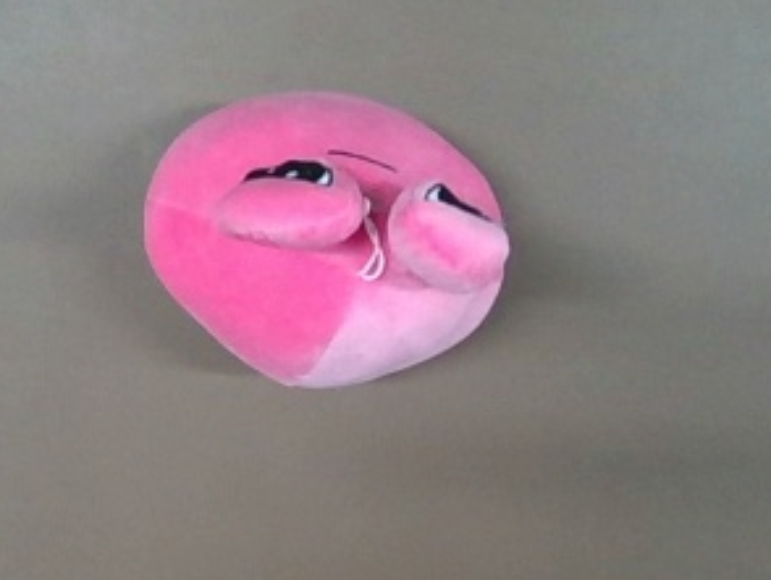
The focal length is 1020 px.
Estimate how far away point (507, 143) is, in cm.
57.4
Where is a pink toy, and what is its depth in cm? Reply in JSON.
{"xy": [331, 240], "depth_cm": 41.2}
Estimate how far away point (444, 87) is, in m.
0.568
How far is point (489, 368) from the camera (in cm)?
60.5
